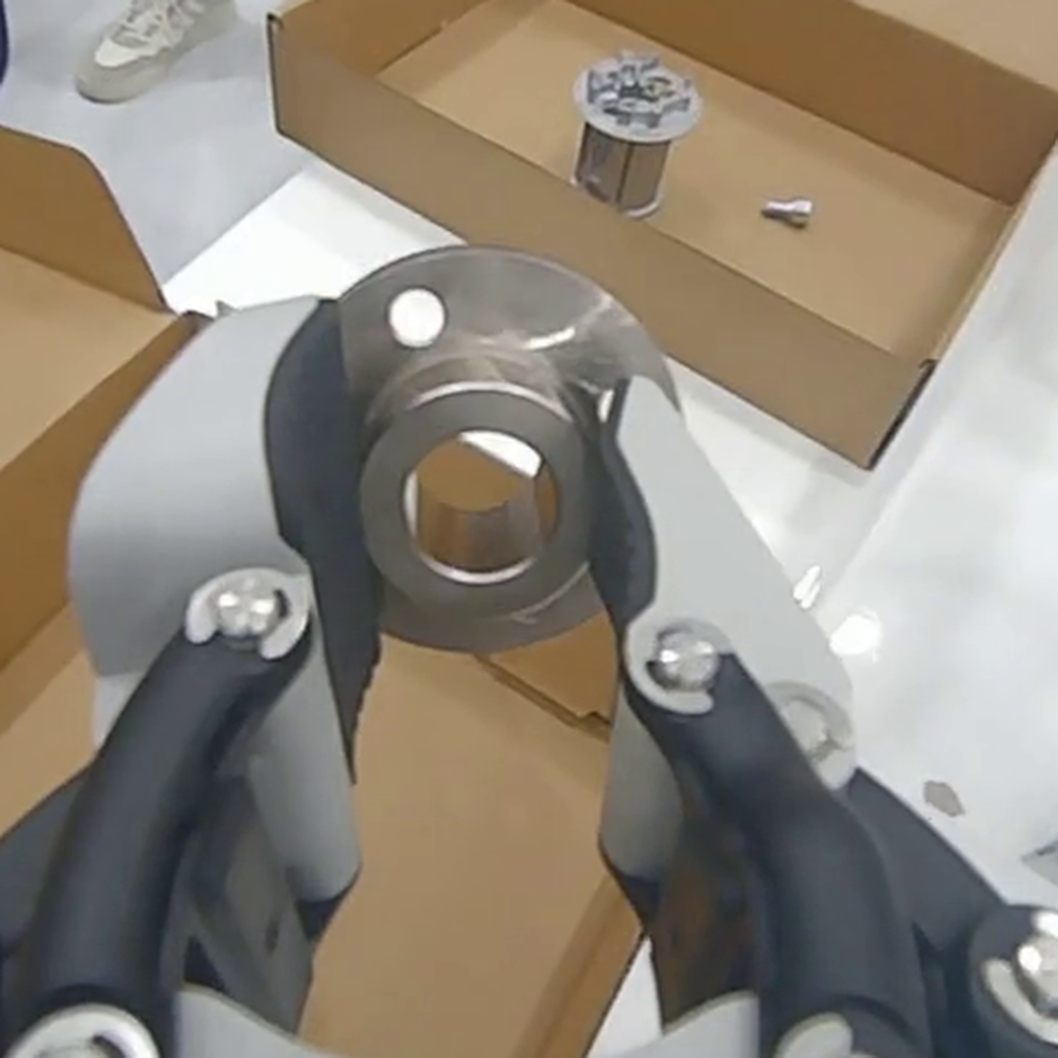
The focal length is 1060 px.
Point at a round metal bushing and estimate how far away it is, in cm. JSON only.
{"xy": [508, 351], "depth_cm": 13.5}
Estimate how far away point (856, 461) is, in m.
0.416
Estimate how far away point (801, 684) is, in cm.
9.2
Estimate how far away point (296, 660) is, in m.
0.094
